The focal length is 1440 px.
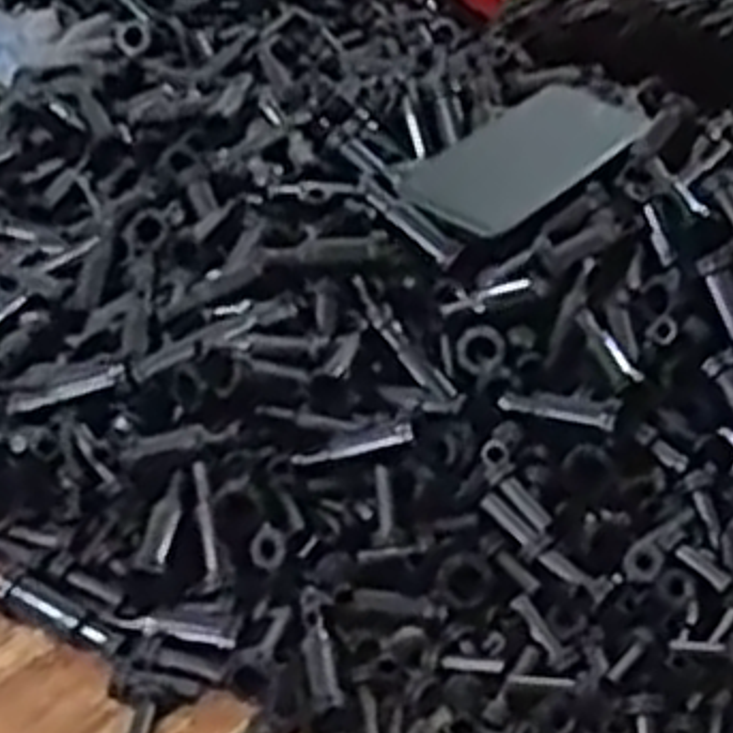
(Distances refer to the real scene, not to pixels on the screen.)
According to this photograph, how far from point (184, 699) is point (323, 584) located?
8.2 cm

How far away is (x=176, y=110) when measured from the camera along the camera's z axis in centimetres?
95.0

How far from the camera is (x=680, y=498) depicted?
0.669 meters

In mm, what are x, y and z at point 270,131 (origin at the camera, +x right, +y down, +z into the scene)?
(-57, -141, 886)

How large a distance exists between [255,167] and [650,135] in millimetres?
228

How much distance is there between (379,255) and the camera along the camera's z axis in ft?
2.469

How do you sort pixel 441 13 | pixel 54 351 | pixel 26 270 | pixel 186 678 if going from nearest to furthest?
pixel 186 678, pixel 54 351, pixel 26 270, pixel 441 13

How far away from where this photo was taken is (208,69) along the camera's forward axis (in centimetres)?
100.8

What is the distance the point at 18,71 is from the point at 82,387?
0.388 metres

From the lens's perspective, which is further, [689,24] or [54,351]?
[689,24]

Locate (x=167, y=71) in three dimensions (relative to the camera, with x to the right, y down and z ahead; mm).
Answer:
(-134, -200, 1014)

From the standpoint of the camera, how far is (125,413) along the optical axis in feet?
2.346

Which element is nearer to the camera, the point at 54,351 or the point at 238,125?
the point at 54,351

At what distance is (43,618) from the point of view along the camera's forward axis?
656mm

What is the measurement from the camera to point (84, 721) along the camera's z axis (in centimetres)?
61.1

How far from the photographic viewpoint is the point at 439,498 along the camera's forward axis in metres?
0.668

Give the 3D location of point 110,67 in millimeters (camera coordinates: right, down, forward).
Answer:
(-175, -205, 1028)

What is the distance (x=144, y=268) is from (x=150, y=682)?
0.903ft

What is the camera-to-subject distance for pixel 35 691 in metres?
0.624

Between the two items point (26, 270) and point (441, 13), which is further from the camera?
point (441, 13)

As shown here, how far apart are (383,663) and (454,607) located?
40mm

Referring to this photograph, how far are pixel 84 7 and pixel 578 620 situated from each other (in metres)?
0.664

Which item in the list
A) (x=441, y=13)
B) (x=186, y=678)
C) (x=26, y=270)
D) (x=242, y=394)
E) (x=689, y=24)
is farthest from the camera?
(x=441, y=13)
